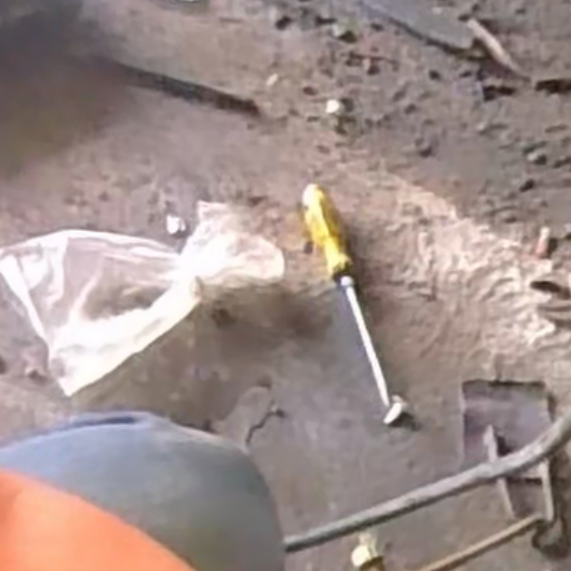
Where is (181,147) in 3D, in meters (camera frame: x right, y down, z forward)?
(-0.108, -0.143, 1.202)

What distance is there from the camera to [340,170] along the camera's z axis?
121.2 centimetres

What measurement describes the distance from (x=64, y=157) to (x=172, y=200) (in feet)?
0.401

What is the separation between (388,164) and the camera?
4.022ft

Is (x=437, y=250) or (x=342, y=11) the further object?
(x=342, y=11)

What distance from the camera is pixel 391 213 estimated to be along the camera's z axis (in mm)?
1185

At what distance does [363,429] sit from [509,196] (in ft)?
1.126

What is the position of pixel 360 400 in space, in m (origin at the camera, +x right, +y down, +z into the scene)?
(0.067, 0.104, 1.036)

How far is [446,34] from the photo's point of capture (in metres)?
1.351

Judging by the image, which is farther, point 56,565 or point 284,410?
point 284,410

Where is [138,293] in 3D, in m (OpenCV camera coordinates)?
(-0.137, 0.008, 1.067)

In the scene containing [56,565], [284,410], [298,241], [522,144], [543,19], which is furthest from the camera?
[543,19]

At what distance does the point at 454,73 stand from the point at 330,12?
0.166m

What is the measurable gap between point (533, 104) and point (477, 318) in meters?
0.310

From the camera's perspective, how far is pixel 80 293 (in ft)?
3.499

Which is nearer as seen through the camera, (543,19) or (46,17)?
(46,17)

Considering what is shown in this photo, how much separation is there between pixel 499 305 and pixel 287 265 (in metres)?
0.211

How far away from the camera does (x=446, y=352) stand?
3.571 ft

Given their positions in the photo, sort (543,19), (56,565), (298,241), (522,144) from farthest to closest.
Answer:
1. (543,19)
2. (522,144)
3. (298,241)
4. (56,565)

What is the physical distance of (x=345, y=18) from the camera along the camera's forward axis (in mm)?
1360

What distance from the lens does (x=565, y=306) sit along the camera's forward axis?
1.131 m

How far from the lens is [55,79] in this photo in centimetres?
122.0

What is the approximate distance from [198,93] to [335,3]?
0.755 ft
